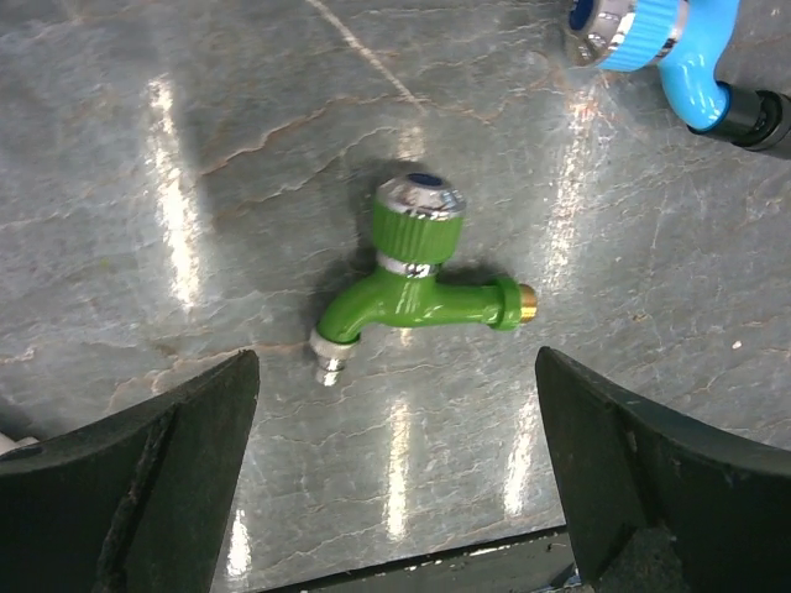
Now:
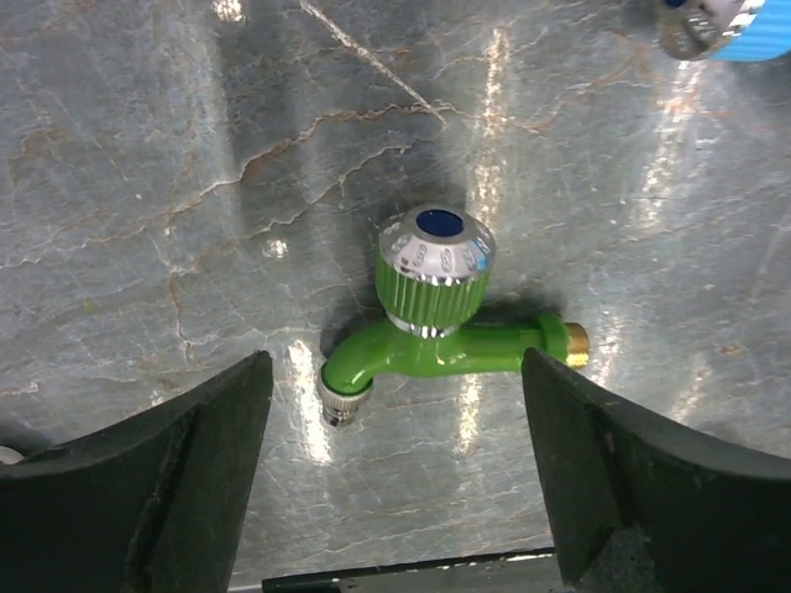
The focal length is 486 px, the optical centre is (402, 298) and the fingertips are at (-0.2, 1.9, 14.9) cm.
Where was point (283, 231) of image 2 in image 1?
[291, 196]
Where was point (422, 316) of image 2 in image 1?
[413, 253]
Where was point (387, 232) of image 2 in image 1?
[383, 186]
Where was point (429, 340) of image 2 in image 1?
[413, 285]
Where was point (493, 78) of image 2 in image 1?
[458, 79]
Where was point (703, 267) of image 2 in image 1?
[613, 241]
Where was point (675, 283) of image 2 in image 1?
[594, 255]
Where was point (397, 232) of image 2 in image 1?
[393, 184]
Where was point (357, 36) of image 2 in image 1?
[363, 40]
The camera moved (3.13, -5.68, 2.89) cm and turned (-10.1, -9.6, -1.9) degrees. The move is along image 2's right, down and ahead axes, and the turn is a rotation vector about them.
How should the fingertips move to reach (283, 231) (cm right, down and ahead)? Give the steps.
Same point in image 1: (291, 196)
Lens distortion: small
Corrected for the turn = (291, 196) rotated by (10.1, 9.6, 1.9) degrees = (376, 103)
Disparity in y = 103 − 231 = -128 px
Pixels from centre = 103 − 298 = -195 px
Depth = (focal length × move down − pixels from centre × move ahead) / disparity = (486 × (-5.68) − (-195) × 2.89) / (-128) = (-2760.48 − (-563.55)) / (-128) = -2196.93 / (-128) = 17.2 cm
Right of the camera = (x − centre x) × depth / focal length = (283 − 402) × 17.2 / 486 = -4.2 cm
Down from the camera = (y − centre y) × depth / focal length = (231 − 298) × 17.2 / 486 = -2.4 cm
From the fingertips = (right, down, depth) − fingertips = (-4.2, -2.4, 17.2) − (-0.2, 1.9, 14.9) = (-4.0, -4.3, 2.3) cm
Between the fingers? no
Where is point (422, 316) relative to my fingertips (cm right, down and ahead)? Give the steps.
Same point in image 1: (413, 253)
Lens distortion: small
Corrected for the turn = (413, 253) rotated by (10.1, 9.6, 1.9) degrees = (501, 164)
Disparity in y = 164 − 316 = -152 px
Pixels from centre = 164 − 298 = -134 px
Depth = (focal length × move down − pixels from centre × move ahead) / disparity = (486 × (-5.68) − (-134) × 2.89) / (-152) = (-2760.48 − (-387.26)) / (-152) = -2373.22 / (-152) = 15.6 cm
Right of the camera = (x − centre x) × depth / focal length = (422 − 402) × 15.6 / 486 = 0.6 cm
Down from the camera = (y − centre y) × depth / focal length = (316 − 298) × 15.6 / 486 = 0.6 cm
From the fingertips = (right, down, depth) − fingertips = (0.6, 0.6, 15.6) − (-0.2, 1.9, 14.9) = (0.8, -1.3, 0.7) cm
Between the fingers? maybe
